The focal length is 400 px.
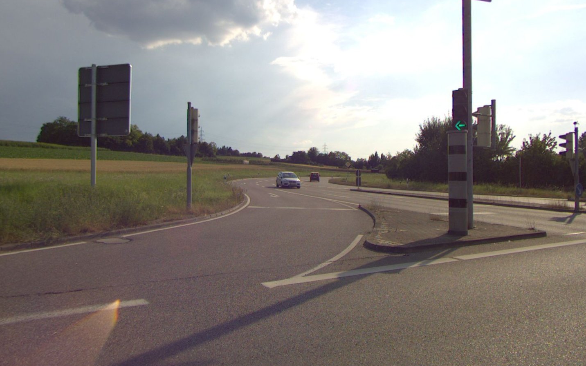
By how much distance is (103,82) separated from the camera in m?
14.3

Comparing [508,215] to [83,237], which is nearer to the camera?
[83,237]

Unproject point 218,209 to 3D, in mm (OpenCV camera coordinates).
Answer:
(-2586, 885, 13720)

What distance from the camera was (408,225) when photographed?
10421mm

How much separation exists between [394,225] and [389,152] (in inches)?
2571

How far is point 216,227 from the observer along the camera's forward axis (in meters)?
9.90

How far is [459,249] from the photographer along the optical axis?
26.7 feet

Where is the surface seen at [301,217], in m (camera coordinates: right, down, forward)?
(0.24, 1.01, 12.27)

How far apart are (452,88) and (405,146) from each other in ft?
214

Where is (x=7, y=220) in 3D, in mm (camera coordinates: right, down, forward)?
(-5672, 731, 7649)

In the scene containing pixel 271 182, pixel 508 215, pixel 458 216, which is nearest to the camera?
pixel 458 216

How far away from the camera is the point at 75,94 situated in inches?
567

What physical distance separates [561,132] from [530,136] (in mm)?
30042

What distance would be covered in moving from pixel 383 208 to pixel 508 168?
114 ft

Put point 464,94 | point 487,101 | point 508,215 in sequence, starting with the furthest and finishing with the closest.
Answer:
1. point 508,215
2. point 487,101
3. point 464,94

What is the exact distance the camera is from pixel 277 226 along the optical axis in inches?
420

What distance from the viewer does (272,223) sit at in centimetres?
1094

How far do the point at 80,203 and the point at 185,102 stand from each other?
5.62 metres

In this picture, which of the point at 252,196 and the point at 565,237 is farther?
the point at 252,196

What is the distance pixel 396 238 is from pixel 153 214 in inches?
260

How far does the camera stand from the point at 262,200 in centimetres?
1889

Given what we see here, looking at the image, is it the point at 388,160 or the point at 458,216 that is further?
the point at 388,160

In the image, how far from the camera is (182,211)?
12464 mm
